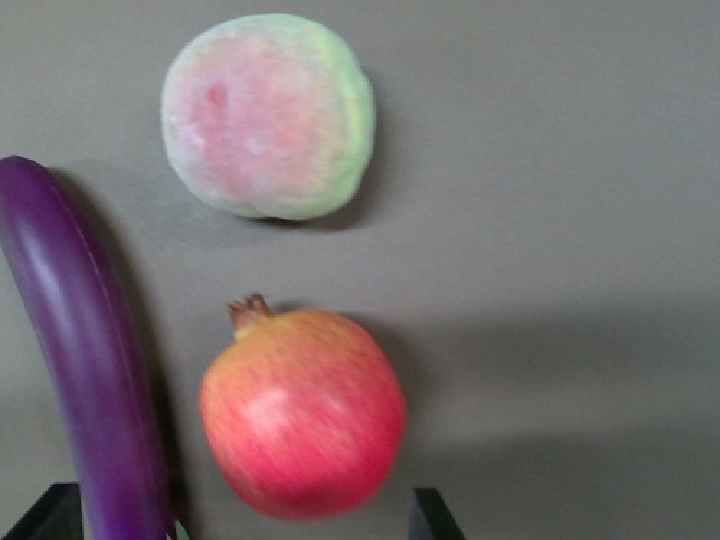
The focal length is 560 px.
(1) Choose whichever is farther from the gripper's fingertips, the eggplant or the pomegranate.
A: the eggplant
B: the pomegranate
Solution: A
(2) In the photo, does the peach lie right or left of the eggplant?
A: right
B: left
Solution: A
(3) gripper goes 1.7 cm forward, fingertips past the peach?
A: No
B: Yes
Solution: A
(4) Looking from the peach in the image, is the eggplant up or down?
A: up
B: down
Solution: B
